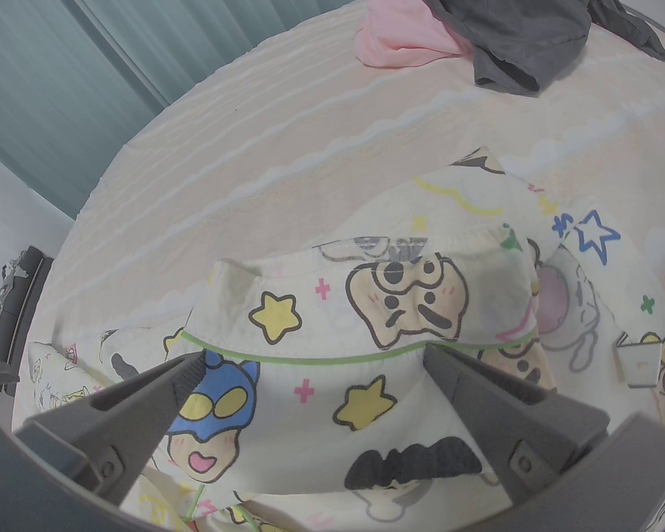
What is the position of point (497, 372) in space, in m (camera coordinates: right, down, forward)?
(0.049, 0.032, 0.059)

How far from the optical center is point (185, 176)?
9.20 inches

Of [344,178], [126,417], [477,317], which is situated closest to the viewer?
[126,417]

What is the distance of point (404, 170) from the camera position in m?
0.122

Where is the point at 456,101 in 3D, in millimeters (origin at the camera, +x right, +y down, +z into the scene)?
(93, -115, 133)

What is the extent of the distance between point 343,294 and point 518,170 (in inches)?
4.35

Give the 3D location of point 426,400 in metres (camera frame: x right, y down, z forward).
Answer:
(0.033, 0.046, 0.073)

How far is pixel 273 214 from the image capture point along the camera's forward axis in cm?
14.3

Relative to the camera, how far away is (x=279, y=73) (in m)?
0.301

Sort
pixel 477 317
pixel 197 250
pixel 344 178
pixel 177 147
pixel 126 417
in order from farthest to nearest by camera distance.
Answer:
pixel 177 147
pixel 197 250
pixel 344 178
pixel 477 317
pixel 126 417

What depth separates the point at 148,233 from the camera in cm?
20.6

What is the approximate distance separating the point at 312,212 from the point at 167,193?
22.3 centimetres

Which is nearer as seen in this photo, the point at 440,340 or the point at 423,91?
the point at 440,340

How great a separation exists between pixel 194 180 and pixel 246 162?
7.9 cm

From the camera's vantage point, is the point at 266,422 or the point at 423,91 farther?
the point at 423,91

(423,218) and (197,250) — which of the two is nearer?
(423,218)

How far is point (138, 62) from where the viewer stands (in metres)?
0.686

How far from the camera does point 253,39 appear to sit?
81.2 cm

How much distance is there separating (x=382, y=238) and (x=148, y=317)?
0.174 metres

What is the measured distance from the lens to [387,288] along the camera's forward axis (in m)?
0.085

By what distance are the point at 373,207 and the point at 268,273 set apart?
0.055m

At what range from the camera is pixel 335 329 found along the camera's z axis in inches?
3.51

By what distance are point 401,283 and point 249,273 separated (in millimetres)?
67
